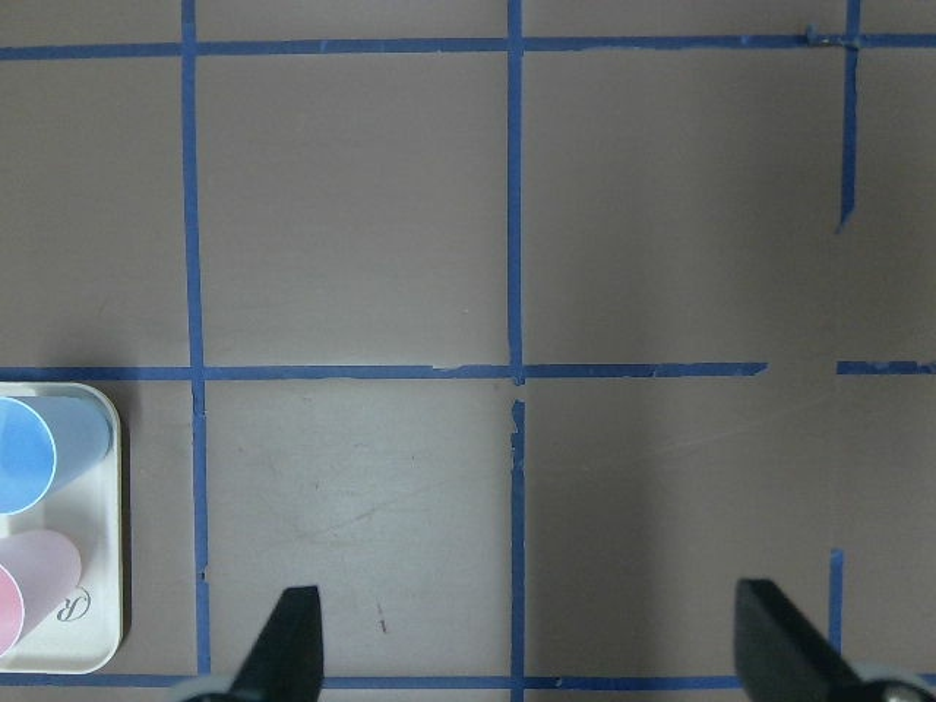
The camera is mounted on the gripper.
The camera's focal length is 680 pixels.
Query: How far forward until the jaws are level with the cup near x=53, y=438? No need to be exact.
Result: 26 cm ahead.
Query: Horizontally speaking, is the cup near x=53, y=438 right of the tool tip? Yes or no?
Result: no
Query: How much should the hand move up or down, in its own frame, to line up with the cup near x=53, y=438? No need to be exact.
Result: It's 3 cm down.
